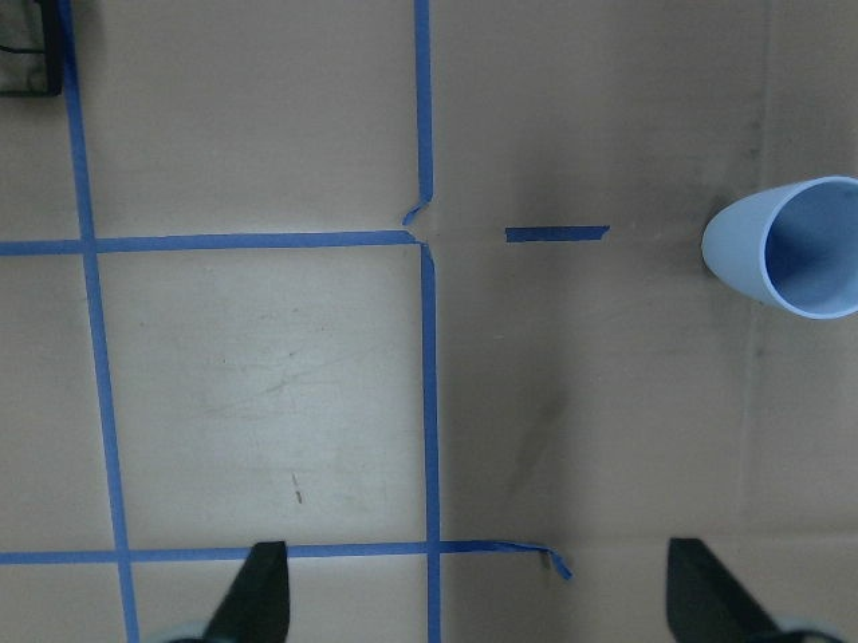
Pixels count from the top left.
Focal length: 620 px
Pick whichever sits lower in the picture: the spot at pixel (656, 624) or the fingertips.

The spot at pixel (656, 624)

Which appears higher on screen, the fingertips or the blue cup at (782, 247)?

The blue cup at (782, 247)

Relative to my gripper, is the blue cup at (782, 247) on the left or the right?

right

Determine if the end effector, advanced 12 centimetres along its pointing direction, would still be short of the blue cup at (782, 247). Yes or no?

Yes

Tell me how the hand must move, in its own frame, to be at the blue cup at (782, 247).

23.4 centimetres to the right, 8.2 centimetres up, 28.5 centimetres forward

